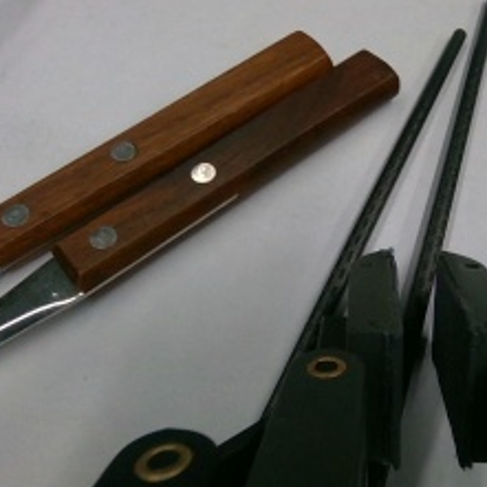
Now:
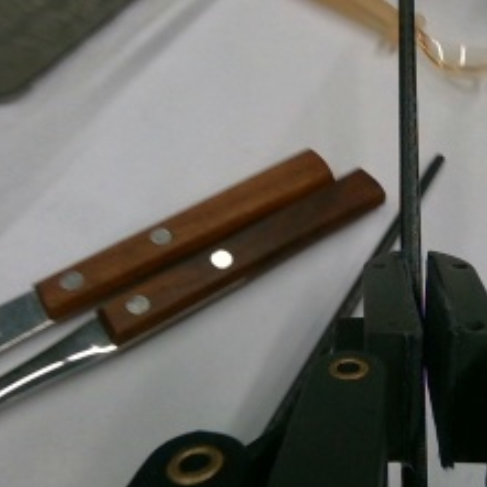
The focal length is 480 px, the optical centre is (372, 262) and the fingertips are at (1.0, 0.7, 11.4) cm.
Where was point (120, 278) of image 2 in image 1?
[77, 208]
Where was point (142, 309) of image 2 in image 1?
[110, 243]
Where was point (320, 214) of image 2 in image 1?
[322, 109]
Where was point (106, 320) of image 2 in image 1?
[66, 261]
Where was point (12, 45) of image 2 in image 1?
out of view
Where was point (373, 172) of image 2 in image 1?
[381, 53]
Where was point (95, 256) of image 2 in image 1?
[43, 183]
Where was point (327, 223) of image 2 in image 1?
[331, 120]
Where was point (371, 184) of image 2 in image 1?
[380, 66]
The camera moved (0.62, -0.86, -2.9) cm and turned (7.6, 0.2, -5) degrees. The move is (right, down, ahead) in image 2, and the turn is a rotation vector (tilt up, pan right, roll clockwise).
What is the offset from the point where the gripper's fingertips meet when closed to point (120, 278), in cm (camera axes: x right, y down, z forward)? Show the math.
Match in image 1: (77, 208)
Lens distortion: small
Corrected for the turn = (77, 208) rotated by (-7.6, -0.2, 5) degrees = (81, 246)
Parallax in x = 81 − 120 = -39 px
Pixels from centre = 81 − 372 = -291 px
Depth = (focal length × move right − pixels from centre × move ahead) ÷ parallax = (480 × 0.62 − (-291) × (-2.9)) ÷ (-39) = (297.6 − 843.9) ÷ (-39) = -546.3 ÷ (-39) = 14.0 cm
Right of the camera = (x − centre x) × depth ÷ focal length = (120 − 372) × 14.0 ÷ 480 = -7.3 cm
Down from the camera = (y − centre y) × depth ÷ focal length = (278 − 262) × 14.0 ÷ 480 = 0.5 cm
From the fingertips = (right, down, depth) − fingertips = (-7.3, 0.5, 14.0) − (1.0, 0.7, 11.4) = (-8.3, -0.2, 2.6) cm
Between the fingers? no
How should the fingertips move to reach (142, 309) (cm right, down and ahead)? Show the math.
Match in image 1: (110, 243)
Lens distortion: small
Corrected for the turn = (110, 243) rotated by (-7.6, -0.2, 5) degrees = (108, 284)
Parallax in x = 108 − 142 = -34 px
Pixels from centre = 108 − 372 = -264 px
Depth = (focal length × move right − pixels from centre × move ahead) ÷ parallax = (480 × 0.62 − (-264) × (-2.9)) ÷ (-34) = (297.6 − 765.6) ÷ (-34) = -468 ÷ (-34) = 13.8 cm
Right of the camera = (x − centre x) × depth ÷ focal length = (142 − 372) × 13.8 ÷ 480 = -6.6 cm
Down from the camera = (y − centre y) × depth ÷ focal length = (309 − 262) × 13.8 ÷ 480 = 1.4 cm
From the fingertips = (right, down, depth) − fingertips = (-6.6, 1.4, 13.8) − (1.0, 0.7, 11.4) = (-7.6, 0.7, 2.4) cm
Between the fingers? no
